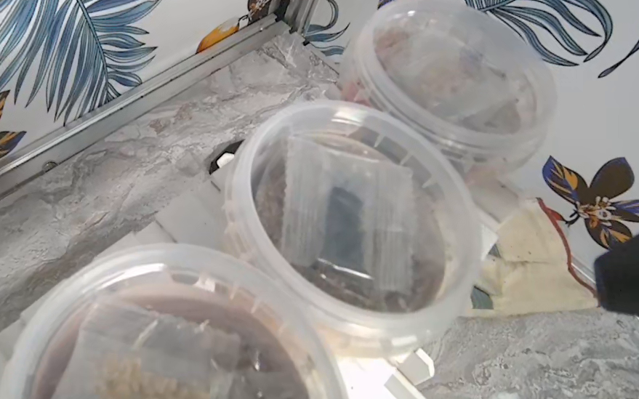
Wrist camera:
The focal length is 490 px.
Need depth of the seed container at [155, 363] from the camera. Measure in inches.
Approx. 4 inches.
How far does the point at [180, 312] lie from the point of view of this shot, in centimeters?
Approx. 11 centimeters.
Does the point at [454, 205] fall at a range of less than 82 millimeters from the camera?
No.
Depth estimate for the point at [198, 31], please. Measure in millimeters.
Approx. 633 millimeters.
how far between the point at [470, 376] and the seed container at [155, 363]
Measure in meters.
Approx. 0.49 meters.
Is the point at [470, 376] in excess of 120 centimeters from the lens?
No.
